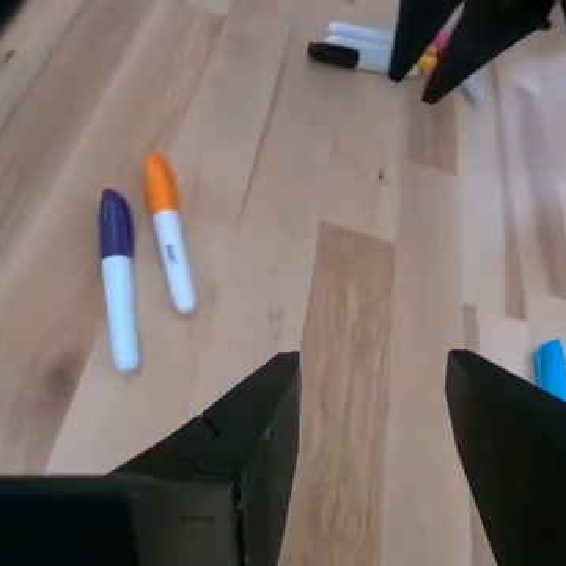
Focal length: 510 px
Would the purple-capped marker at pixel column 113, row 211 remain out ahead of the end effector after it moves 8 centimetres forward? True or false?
True.
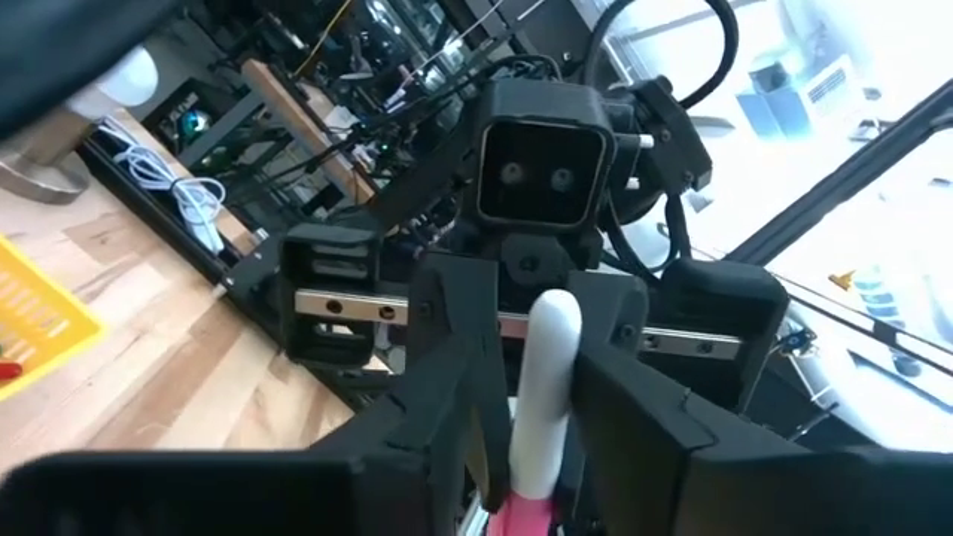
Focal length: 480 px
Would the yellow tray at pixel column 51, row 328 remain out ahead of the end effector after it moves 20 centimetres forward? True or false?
False.
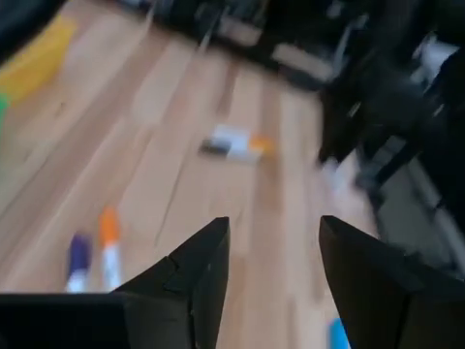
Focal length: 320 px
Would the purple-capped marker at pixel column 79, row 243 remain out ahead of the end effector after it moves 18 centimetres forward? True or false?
False.
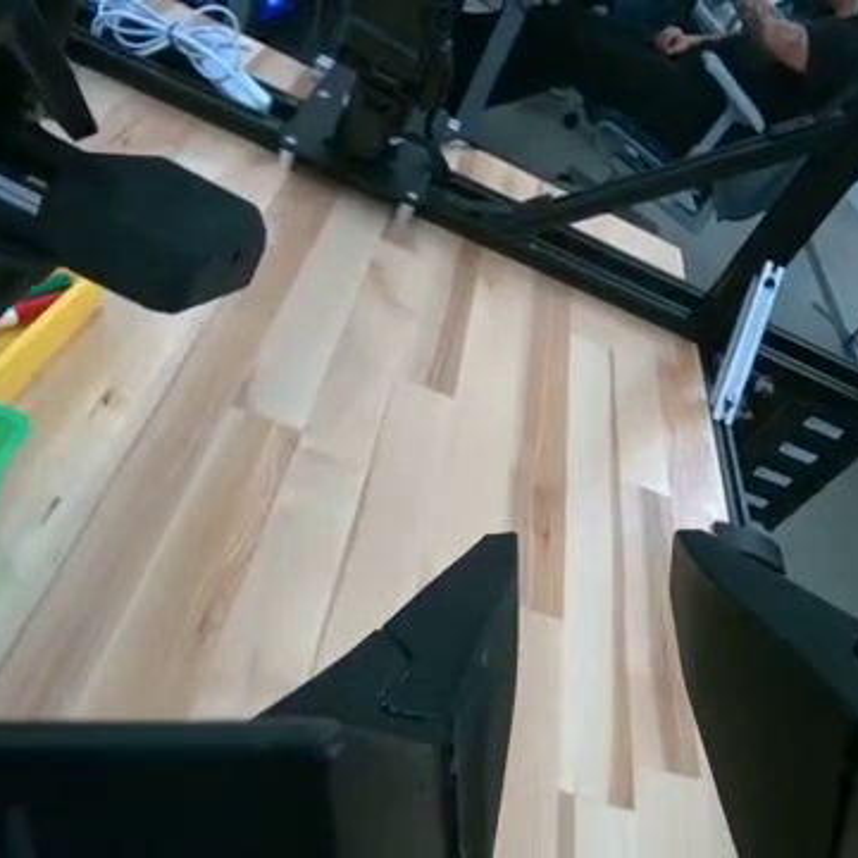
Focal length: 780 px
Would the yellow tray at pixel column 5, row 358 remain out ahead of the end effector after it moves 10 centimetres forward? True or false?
True.
